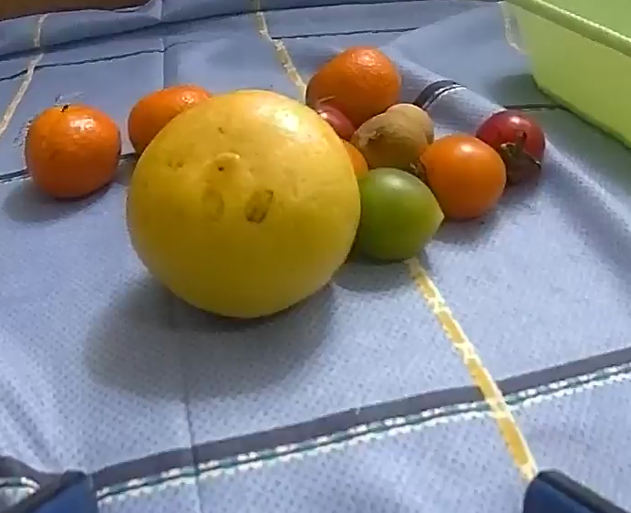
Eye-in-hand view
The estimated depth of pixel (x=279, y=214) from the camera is 0.161 m.
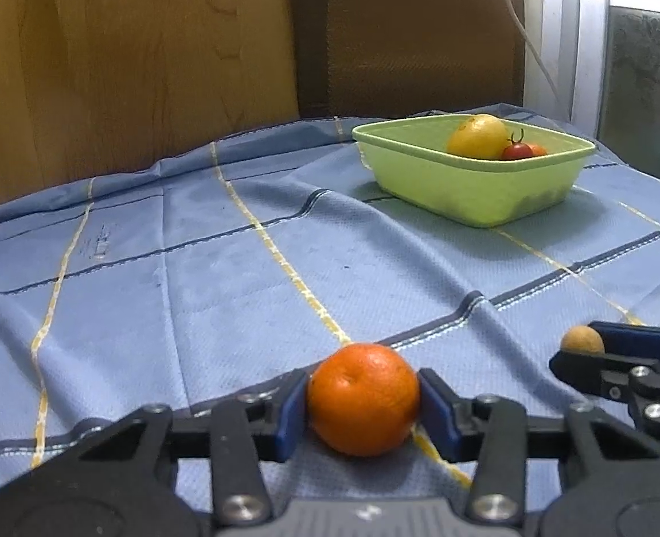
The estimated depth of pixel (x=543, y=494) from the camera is 0.120 m.
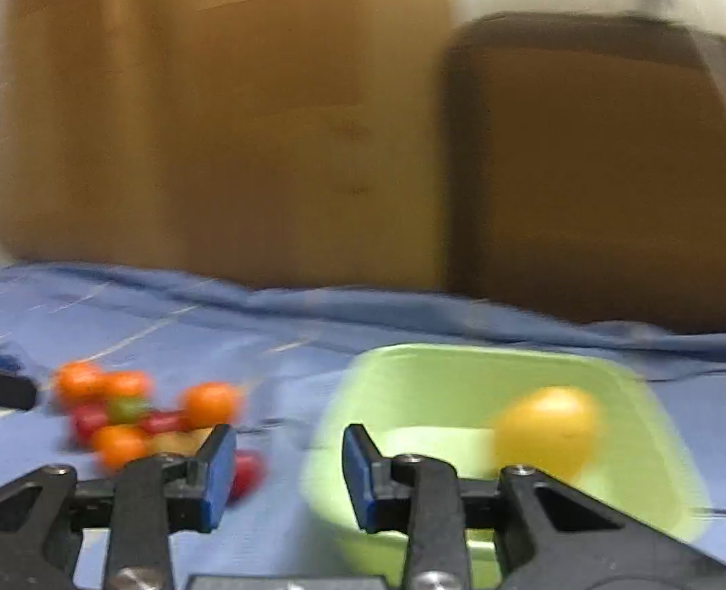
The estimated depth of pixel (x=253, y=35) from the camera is 0.471 m.
